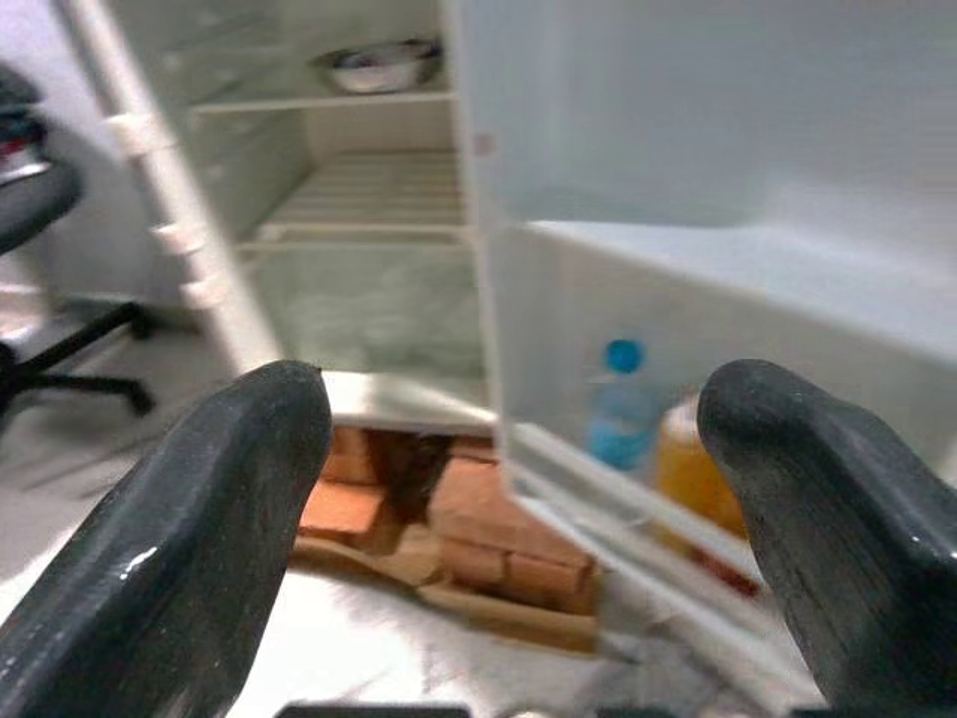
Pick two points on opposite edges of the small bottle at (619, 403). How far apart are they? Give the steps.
True span ≈ 5.6 cm
Opposite edges: (592, 400), (657, 409)
Apparent span = √((657 − 592)² + (409 − 400)²) = 66 px
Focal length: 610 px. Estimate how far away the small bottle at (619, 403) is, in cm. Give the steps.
Depth = focal length × true span ÷ apparent span = 610 × 5.6 ÷ 66 = 51.8 cm
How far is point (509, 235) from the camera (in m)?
0.486
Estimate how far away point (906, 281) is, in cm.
35.1
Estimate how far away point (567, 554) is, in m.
0.766
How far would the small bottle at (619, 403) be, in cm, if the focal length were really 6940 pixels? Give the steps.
Depth = focal length × true span ÷ apparent span = 6940 × 5.6 ÷ 66 = 588.8 cm
